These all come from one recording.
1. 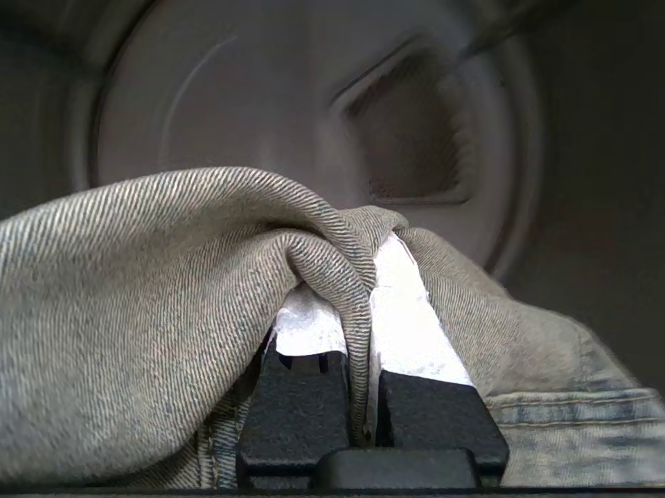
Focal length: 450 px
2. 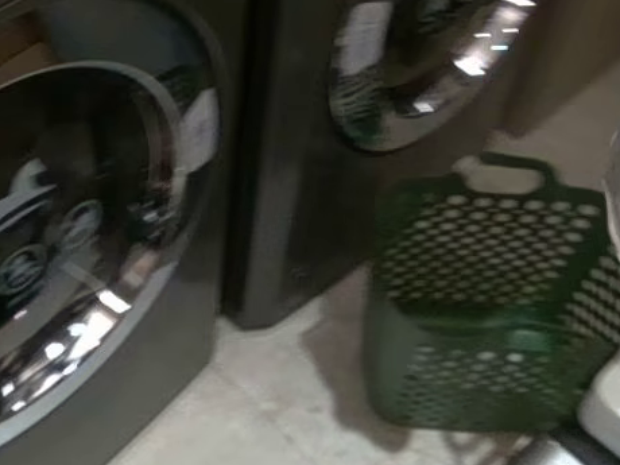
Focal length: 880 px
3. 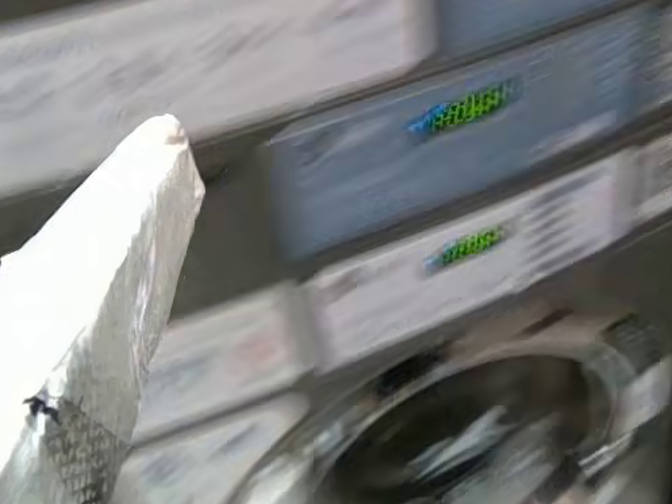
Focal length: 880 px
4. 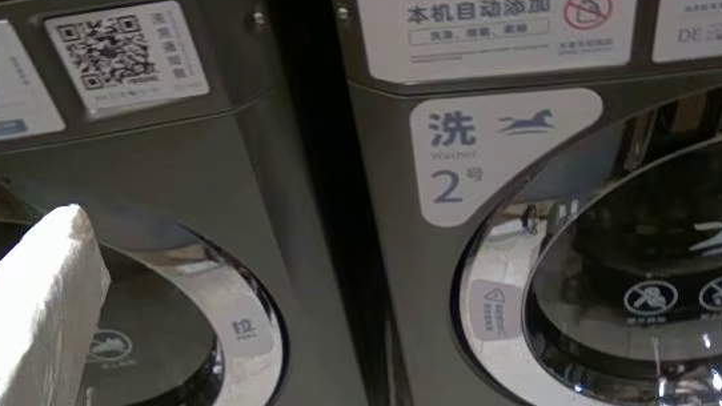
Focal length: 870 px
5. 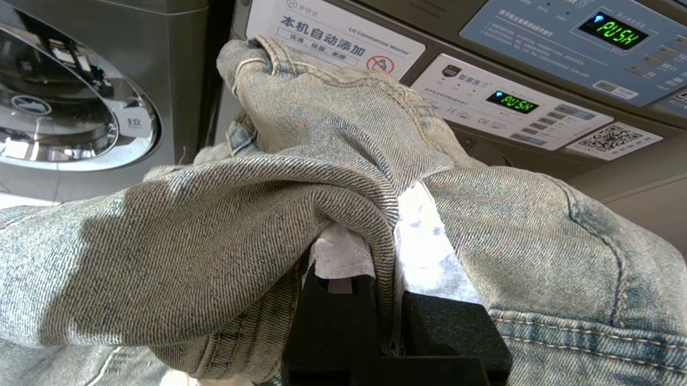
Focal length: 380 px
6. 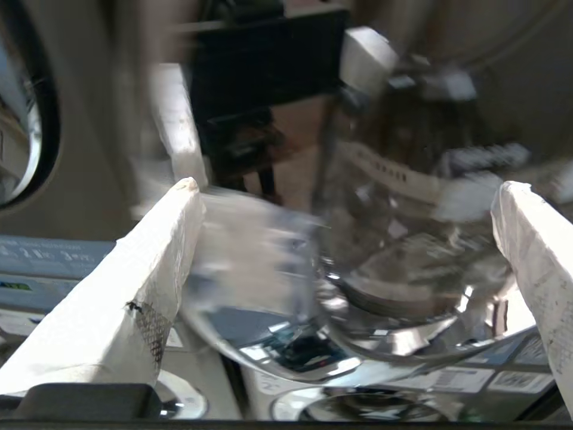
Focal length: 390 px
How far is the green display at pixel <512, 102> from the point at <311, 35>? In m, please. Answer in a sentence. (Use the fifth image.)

Between the green display at pixel <512, 102> and the point at <311, 35>, the distance is 0.275 metres.

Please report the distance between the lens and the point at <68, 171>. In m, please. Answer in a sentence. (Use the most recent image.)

The point at <68, 171> appears at a camera distance of 0.522 metres.

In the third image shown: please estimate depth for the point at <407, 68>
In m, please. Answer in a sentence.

Seen from the camera, the point at <407, 68> lies at a depth of 0.539 metres.

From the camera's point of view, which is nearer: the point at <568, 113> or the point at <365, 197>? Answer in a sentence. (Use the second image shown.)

Between the point at <568, 113> and the point at <365, 197>, the one that comes first in depth is the point at <365, 197>.

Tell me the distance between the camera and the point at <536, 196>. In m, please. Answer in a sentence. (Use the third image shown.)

The range from the camera to the point at <536, 196> is 0.668 metres.

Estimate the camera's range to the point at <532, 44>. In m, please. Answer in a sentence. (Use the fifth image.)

The point at <532, 44> is at a depth of 0.408 metres.

